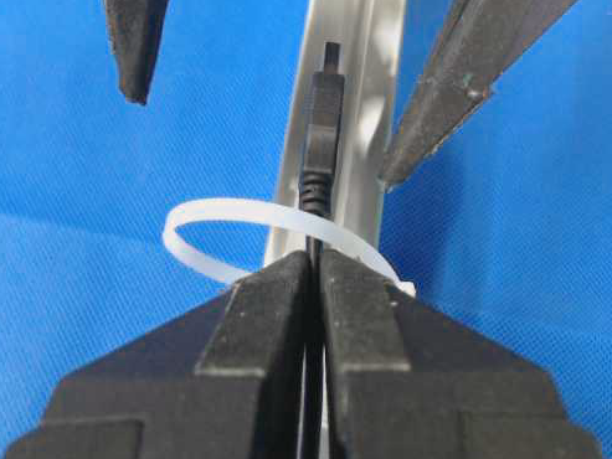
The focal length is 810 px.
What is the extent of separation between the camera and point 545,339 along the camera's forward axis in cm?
23.6

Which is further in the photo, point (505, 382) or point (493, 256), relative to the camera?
point (493, 256)

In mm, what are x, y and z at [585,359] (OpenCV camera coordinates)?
(82, 38, 234)

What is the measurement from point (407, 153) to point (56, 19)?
0.18 m

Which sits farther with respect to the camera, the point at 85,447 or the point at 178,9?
the point at 178,9

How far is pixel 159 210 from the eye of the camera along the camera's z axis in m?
0.25

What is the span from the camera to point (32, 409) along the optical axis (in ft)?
0.72

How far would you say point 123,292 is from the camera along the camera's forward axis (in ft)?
0.77

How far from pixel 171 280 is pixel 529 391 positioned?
6.80 inches

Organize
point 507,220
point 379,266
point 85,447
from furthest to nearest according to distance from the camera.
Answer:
point 507,220 → point 379,266 → point 85,447

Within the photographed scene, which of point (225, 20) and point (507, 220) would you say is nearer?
point (507, 220)

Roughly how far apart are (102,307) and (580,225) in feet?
0.49

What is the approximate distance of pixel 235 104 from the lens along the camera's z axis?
0.27 metres

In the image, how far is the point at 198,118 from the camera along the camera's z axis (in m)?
0.26

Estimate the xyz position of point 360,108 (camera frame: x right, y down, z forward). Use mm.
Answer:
(16, -35, 234)

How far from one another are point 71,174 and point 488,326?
5.33 inches

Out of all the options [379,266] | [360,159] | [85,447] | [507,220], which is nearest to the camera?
[85,447]

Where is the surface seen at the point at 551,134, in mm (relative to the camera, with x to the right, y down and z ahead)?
(81, -31, 267)

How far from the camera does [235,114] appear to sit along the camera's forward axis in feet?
0.87

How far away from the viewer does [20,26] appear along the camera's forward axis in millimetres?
275

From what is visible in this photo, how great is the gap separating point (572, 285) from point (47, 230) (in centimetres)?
15.9

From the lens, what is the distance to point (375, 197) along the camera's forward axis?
0.730 ft

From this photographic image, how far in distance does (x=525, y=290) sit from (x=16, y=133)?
0.17 metres
